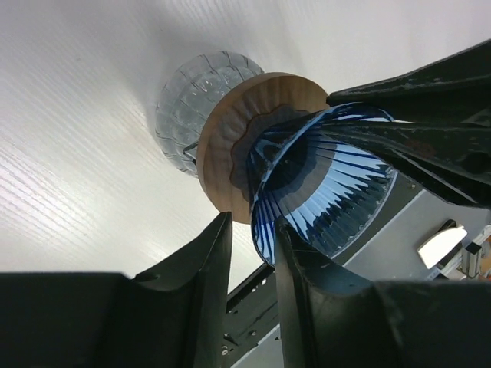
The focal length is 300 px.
<question>how far ahead along the gripper direction is the blue ribbed dripper near column 327, row 185
In mm, please. Answer in a sentence.</question>
<answer>The forward distance from the fingertips along the approach axis to the blue ribbed dripper near column 327, row 185 is 47 mm.</answer>
